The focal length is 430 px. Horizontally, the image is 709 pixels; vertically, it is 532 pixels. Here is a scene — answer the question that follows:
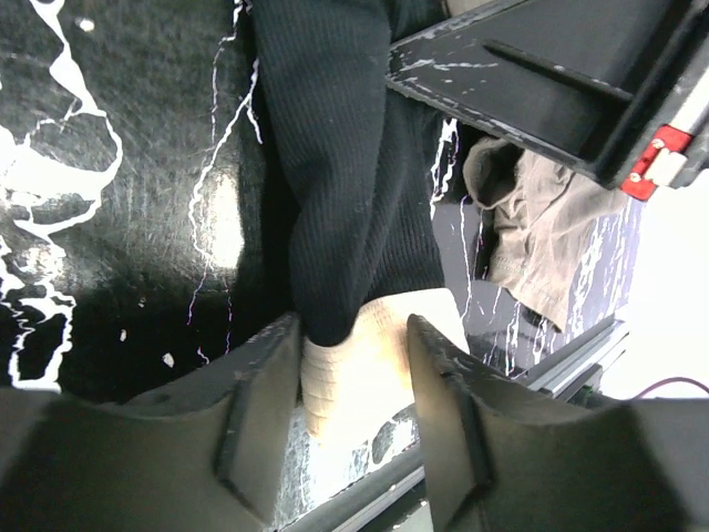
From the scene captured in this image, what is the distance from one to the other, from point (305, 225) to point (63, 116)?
0.063 m

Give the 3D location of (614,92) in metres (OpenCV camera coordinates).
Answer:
(0.078, -0.054, 0.129)

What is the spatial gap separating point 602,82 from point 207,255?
5.11 inches

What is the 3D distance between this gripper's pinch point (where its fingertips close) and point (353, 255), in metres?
0.029

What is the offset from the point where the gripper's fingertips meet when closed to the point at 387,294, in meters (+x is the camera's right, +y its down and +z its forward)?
(0.013, -0.011, 0.001)

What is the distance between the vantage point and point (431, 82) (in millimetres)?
148

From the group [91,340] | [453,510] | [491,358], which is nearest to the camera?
[453,510]

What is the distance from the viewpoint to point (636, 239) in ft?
2.018

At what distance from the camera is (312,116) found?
0.124m

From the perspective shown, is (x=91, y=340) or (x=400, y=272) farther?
(x=400, y=272)

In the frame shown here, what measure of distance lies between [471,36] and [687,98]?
65 mm

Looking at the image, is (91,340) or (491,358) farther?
(491,358)

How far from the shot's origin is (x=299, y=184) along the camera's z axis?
13.0cm

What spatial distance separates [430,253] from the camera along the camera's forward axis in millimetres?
162

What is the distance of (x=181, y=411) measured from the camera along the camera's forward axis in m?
0.067

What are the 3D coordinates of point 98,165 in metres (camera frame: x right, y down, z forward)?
(-0.060, -0.024, 0.100)

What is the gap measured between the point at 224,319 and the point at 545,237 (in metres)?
0.247

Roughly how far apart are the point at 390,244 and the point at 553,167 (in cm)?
20.4

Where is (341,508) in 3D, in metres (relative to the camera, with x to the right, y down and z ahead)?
(-0.007, 0.114, 0.206)

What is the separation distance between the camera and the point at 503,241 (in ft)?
0.822

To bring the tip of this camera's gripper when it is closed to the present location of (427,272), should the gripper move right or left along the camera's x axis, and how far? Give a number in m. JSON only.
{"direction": "right", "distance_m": 0.028}

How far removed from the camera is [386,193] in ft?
0.487

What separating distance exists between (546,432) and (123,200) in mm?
103

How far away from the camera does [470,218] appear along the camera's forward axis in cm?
23.6

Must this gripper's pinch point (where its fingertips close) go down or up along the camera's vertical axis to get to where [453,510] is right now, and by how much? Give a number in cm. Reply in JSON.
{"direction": "down", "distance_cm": 2.3}

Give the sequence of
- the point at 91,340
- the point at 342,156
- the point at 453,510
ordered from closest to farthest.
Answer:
1. the point at 453,510
2. the point at 91,340
3. the point at 342,156
